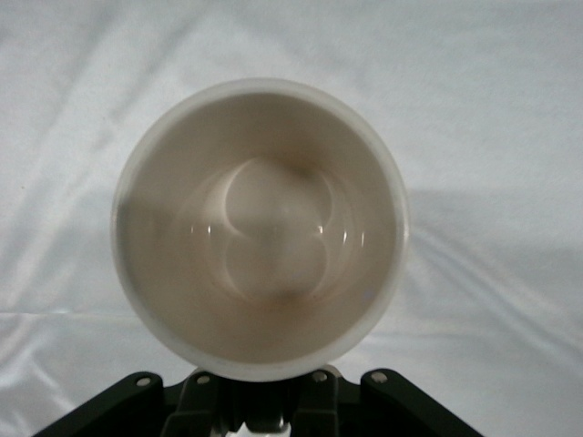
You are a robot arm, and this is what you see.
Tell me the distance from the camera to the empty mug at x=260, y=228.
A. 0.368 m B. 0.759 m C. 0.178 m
C
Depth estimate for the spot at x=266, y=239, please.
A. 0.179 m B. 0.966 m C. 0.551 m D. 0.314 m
A
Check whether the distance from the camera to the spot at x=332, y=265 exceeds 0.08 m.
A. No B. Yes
B
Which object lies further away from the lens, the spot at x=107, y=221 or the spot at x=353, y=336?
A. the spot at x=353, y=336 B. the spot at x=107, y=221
B
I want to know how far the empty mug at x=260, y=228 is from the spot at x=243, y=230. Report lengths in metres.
0.009 m
